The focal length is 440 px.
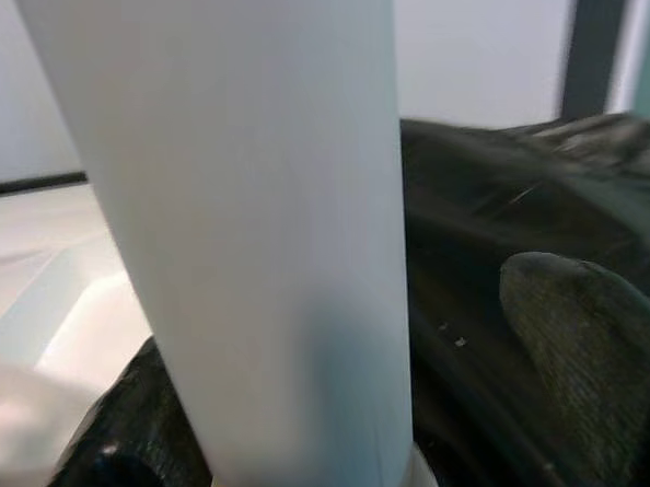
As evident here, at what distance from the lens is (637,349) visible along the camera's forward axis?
0.203ft

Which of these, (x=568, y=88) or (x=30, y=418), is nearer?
(x=30, y=418)

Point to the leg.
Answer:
[266, 236]

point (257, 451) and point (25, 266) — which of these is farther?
point (25, 266)

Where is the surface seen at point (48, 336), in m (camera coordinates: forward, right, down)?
(0.253, -0.156, 0.053)

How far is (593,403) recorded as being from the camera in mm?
66

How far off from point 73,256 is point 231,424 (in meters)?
0.314

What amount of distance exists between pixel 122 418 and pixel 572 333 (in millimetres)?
70

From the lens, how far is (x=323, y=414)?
60 mm

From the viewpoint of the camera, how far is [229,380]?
5.9 centimetres

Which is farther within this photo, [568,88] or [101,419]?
[568,88]

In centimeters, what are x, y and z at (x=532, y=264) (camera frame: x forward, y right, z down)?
(8.8, 4.2, 0.4)

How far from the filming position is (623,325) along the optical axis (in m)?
0.065

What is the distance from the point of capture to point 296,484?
6.4cm

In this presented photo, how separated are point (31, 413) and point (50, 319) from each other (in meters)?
0.079

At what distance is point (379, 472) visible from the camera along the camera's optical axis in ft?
0.236

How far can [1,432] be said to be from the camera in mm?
189
